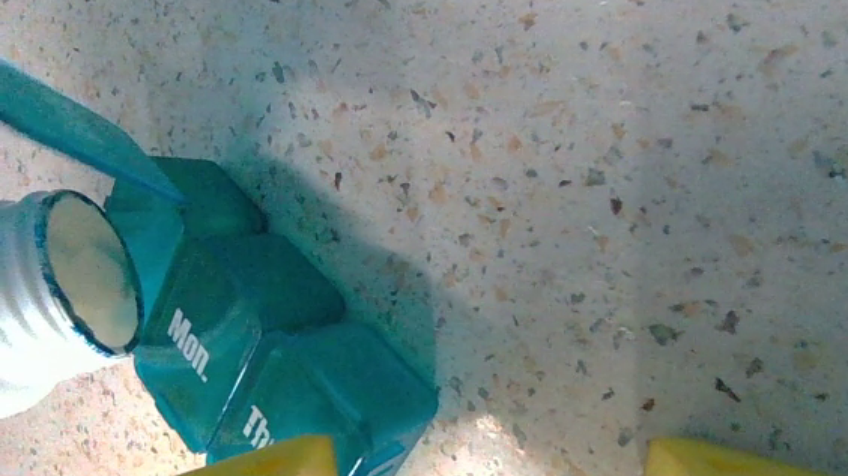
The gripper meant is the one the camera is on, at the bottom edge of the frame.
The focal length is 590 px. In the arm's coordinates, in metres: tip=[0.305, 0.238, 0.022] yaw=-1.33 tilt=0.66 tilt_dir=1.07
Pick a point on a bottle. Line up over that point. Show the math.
Bottle: at (44, 317)
Spot straight below the gripper: (528, 439)
Offset right in the image ≈ -0.073 m
Offset up in the image ≈ 0.023 m
Image right, in the arm's axes = (cos(yaw), sin(yaw)) = (cos(-1.33), sin(-1.33)) = (0.238, -0.971)
Image up, in the arm's axes = (-sin(yaw), cos(yaw)) = (0.971, 0.238)
Move = offset right * image right + offset up * image up = -0.073 * (0.238, -0.971) + 0.023 * (0.971, 0.238) = (0.005, 0.076) m
Target = tip + move = (0.305, 0.238) + (0.005, 0.076) = (0.310, 0.314) m
Distance to move = sqrt(0.005^2 + 0.076^2) = 0.076 m
Lined up already (within 0.02 m)? 0.076 >= 0.02, so no
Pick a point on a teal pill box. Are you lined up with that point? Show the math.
Teal pill box: at (286, 376)
Spot straight below the gripper: (528, 439)
Offset right in the image ≈ -0.038 m
Offset up in the image ≈ 0.011 m
Image right, in the arm's axes = (cos(yaw), sin(yaw)) = (cos(-1.33), sin(-1.33)) = (0.238, -0.971)
Image up, in the arm's axes = (-sin(yaw), cos(yaw)) = (0.971, 0.238)
Move = offset right * image right + offset up * image up = -0.038 * (0.238, -0.971) + 0.011 * (0.971, 0.238) = (0.002, 0.040) m
Target = tip + move = (0.305, 0.238) + (0.002, 0.040) = (0.307, 0.278) m
Distance to move = sqrt(0.002^2 + 0.040^2) = 0.040 m
Lined up (within 0.02 m)? 0.040 >= 0.02, so no
